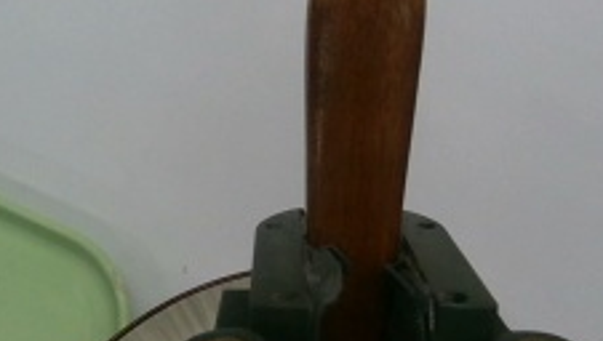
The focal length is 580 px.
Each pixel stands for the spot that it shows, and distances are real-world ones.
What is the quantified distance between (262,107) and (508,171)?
0.097 m

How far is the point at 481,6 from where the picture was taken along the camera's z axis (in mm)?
250

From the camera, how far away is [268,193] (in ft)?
0.701

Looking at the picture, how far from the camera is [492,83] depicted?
23.6 centimetres

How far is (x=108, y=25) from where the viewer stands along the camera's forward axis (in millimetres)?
237

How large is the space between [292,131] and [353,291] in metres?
0.139

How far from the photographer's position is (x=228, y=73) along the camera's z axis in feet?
0.759

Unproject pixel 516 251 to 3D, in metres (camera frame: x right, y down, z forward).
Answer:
(0.078, 0.030, 0.211)

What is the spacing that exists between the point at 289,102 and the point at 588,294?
13.1cm

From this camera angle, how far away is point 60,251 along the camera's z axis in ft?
0.644

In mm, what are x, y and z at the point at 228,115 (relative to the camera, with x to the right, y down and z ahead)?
(-28, -20, 224)

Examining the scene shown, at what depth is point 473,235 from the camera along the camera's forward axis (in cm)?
21.2

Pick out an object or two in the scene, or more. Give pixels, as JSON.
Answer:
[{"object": "dark brown wooden handle", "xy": [364, 107]}]

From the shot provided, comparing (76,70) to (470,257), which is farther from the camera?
(76,70)

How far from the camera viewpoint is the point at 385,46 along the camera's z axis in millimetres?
77

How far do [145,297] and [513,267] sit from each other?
131 millimetres

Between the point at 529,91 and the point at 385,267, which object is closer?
the point at 385,267

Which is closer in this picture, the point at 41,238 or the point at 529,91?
the point at 41,238
